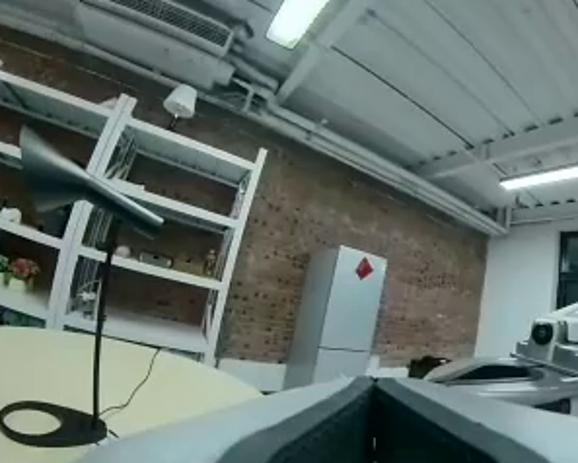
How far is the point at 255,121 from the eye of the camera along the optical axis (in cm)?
268.0

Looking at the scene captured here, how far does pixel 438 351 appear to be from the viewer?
10.499ft

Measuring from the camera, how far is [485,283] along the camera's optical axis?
3.566m

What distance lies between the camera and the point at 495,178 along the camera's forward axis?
2.745 meters

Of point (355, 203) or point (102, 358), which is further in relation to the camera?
point (355, 203)

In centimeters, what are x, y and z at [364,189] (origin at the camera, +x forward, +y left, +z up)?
(301.9, -78.9, 45.1)

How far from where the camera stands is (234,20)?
1525 millimetres

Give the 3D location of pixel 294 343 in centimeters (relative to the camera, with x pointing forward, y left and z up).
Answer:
(253.6, -2.6, -98.9)

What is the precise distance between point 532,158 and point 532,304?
78.15 inches

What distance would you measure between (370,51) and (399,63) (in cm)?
22.5

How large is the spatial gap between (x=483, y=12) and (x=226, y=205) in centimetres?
229.2

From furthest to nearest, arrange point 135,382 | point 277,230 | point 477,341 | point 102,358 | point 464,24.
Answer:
point 477,341
point 277,230
point 464,24
point 102,358
point 135,382

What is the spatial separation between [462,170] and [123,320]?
10.359 ft

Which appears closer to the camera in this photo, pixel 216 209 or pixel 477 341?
pixel 216 209

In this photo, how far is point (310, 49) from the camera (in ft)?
5.986

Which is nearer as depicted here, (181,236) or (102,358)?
(102,358)

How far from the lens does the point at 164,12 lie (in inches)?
68.90

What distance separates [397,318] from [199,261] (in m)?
2.197

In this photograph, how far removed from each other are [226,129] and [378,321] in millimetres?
2418

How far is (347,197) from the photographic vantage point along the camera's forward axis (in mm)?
2941

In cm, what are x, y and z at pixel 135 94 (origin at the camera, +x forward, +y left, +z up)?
(234.5, 133.1, 112.9)

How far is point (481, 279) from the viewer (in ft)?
11.703

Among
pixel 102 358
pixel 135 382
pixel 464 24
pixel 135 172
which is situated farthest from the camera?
pixel 135 172
